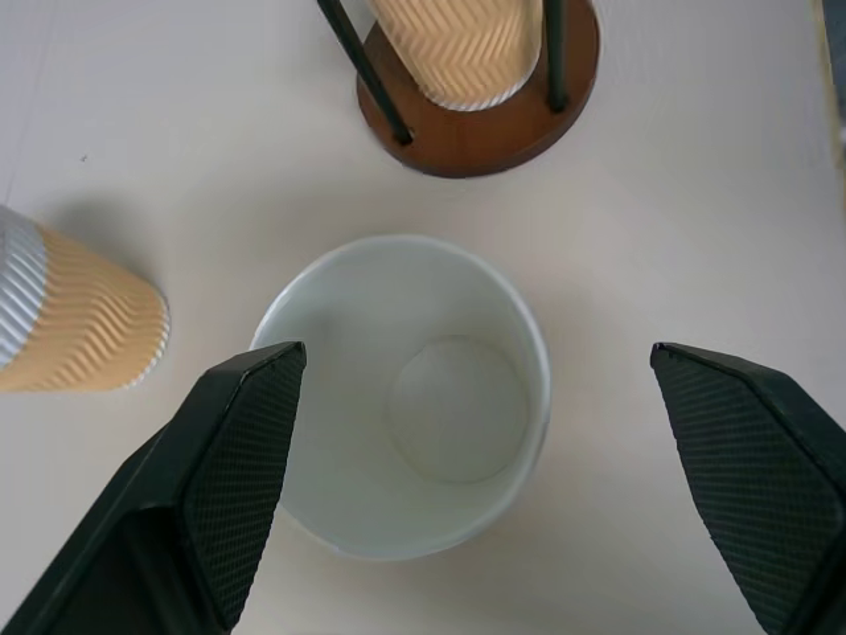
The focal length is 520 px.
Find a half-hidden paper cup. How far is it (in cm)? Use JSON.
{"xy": [424, 410], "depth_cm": 20.6}
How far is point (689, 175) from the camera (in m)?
0.201
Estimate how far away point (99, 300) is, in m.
0.194
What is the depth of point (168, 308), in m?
0.247
